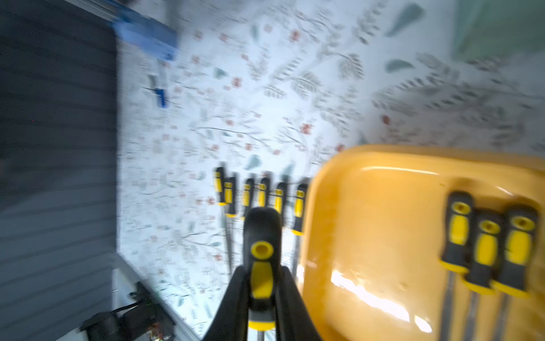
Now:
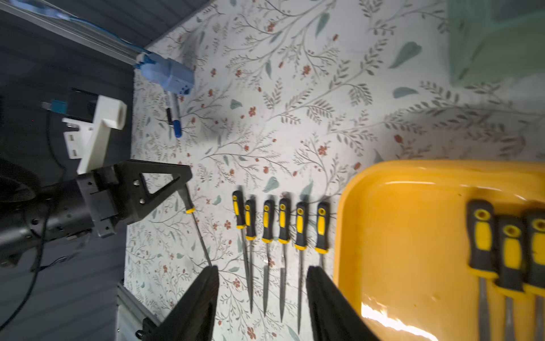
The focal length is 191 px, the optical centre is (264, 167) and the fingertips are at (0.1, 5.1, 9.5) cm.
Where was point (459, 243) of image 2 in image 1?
[433, 234]
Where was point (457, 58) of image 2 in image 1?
[462, 24]
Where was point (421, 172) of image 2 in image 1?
[403, 159]
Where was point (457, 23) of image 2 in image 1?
out of view
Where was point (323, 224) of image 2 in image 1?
[300, 206]
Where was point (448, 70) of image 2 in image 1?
[450, 40]
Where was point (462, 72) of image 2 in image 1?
[464, 44]
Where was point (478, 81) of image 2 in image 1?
[481, 56]
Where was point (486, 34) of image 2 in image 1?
out of view
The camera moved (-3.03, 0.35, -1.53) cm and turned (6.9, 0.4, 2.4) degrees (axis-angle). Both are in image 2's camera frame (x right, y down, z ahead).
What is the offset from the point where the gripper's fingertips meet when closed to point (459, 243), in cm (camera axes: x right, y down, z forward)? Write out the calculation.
Match in image 1: (433, 234)
Lens distortion: small
Without the rotation = (433, 234) rotated by (-6.9, -0.4, -2.4) degrees = (442, 253)
Shift in x = 442 - 459 = -17 px
Pixels from centre = 442 - 264 = 178 px
Depth = (focal length * move right - pixels from centre * move ahead) / shift = (191 * (-3.03) - 178 * (-1.53)) / (-17) = (-578.73 - (-272.34)) / (-17) = -306.39 / (-17) = 18.0 cm
Right of the camera ≈ 18.5 cm
Down from the camera ≈ 6.7 cm
From the fingertips = (right, down, depth) - fingertips = (18.5, 6.7, 18.0) - (0.1, 5.1, 9.5) = (18.4, 1.6, 8.5) cm
Between the fingers? no
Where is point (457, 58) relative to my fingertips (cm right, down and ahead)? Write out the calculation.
Match in image 1: (462, 24)
Lens distortion: small
Without the rotation = (462, 24) rotated by (-6.9, -0.4, -2.4) degrees = (439, 51)
Shift in x = 439 - 457 = -18 px
Pixels from centre = 439 - 264 = 175 px
Depth = (focal length * move right - pixels from centre * move ahead) / shift = (191 * (-3.03) - 175 * (-1.53)) / (-18) = (-578.73 - (-267.75)) / (-18) = -310.98 / (-18) = 17.3 cm
Right of the camera ≈ 17.6 cm
Down from the camera ≈ -9.2 cm
From the fingertips = (right, down, depth) - fingertips = (17.6, -9.2, 17.3) - (0.1, 5.1, 9.5) = (17.5, -14.3, 7.8) cm
Between the fingers? no
